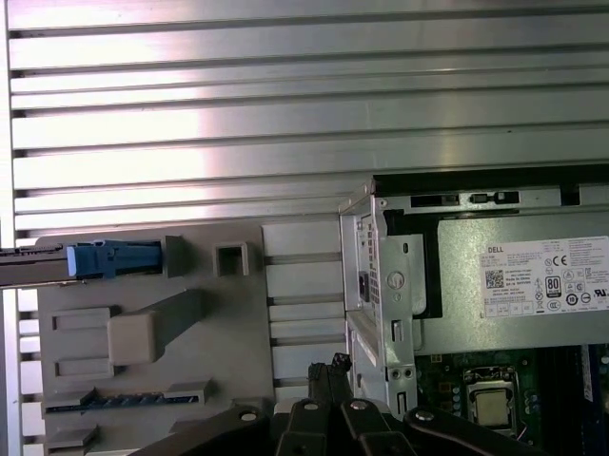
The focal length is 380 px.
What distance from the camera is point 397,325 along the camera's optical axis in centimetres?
19.9

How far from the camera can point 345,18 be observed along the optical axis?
0.376 m

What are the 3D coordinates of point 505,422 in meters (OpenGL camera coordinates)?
(0.187, -0.177, -0.346)

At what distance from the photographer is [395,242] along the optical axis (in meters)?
0.200

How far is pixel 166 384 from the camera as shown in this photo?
356 millimetres

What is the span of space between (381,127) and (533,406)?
30.2cm

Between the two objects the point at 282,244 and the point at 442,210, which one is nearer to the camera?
the point at 442,210

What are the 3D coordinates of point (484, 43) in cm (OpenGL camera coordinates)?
(18.3, 19.3, -37.9)

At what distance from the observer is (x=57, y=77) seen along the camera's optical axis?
0.370m

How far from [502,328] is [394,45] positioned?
295 millimetres

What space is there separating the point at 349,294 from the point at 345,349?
0.179 ft

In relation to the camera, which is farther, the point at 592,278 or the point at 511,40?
the point at 511,40

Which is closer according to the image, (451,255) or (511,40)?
(451,255)

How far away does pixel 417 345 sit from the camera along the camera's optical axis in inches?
8.27

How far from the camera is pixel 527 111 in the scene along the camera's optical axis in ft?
1.240

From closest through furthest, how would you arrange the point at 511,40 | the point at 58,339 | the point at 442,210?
1. the point at 442,210
2. the point at 58,339
3. the point at 511,40

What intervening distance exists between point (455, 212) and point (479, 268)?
36mm

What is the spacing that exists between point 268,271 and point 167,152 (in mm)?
154

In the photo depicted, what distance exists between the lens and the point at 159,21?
1.220ft

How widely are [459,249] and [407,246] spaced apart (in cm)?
3.5

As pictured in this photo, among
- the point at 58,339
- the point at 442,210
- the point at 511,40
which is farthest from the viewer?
the point at 511,40

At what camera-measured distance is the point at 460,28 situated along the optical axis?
0.378 meters

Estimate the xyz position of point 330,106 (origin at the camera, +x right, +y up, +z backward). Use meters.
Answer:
(0.026, 0.125, -0.374)
